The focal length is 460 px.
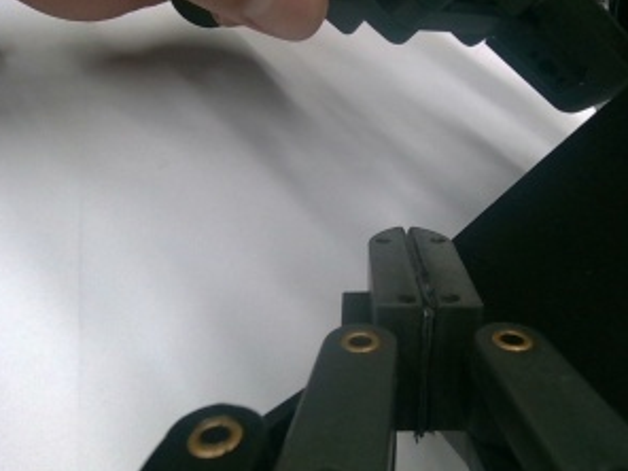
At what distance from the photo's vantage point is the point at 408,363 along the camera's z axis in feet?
0.249

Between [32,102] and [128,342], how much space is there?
0.099 meters

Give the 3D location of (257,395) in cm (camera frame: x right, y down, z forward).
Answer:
(-1.3, 3.8, 11.2)

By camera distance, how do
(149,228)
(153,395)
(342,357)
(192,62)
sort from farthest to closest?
(192,62) → (149,228) → (153,395) → (342,357)

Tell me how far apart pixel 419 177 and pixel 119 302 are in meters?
0.098

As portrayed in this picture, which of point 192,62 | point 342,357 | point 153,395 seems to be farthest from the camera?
point 192,62

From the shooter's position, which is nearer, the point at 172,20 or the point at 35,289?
the point at 35,289

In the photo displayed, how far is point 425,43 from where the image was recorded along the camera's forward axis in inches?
7.89

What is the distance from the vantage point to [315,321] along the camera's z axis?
0.405 feet

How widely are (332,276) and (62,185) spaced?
8.6 centimetres

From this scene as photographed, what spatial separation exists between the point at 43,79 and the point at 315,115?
0.097 metres

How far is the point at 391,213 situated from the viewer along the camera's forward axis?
0.476 ft

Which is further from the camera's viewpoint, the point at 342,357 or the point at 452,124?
the point at 452,124

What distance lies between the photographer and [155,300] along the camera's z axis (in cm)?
12.6

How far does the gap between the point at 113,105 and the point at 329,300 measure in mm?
106

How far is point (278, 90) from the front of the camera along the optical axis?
0.178 metres

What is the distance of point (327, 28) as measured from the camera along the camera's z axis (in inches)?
7.99

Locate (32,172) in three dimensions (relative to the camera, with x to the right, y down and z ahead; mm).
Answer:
(-85, -19, 150)

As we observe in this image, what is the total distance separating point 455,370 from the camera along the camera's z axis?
7.6 cm

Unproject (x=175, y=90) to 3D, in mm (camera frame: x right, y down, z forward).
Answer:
(-50, -53, 175)

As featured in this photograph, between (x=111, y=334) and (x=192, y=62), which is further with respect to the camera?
(x=192, y=62)

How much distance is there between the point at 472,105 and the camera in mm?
177

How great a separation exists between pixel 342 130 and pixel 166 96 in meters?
0.065
